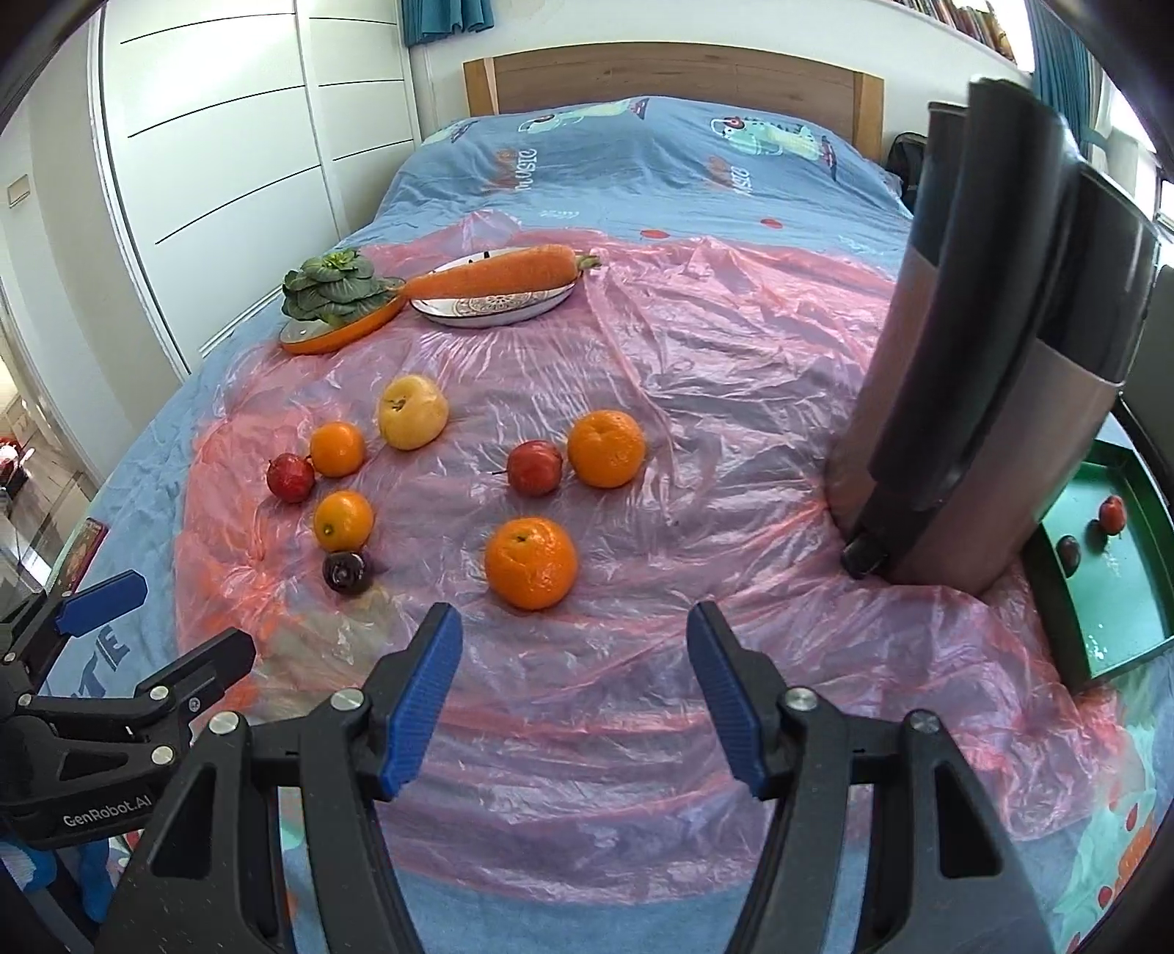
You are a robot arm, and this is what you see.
Query: Width across the small red apple located at [536, 461], please. Answer in cm. Number only.
Result: 3.1
Query: Order the small dark fruit located at [344, 571] and the red fruit located at [291, 475] by distance to the camera: which is closest?
Result: small dark fruit
Query: please estimate depth for the pink plastic sheet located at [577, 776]
Answer in cm. Number only.
Result: 15.4
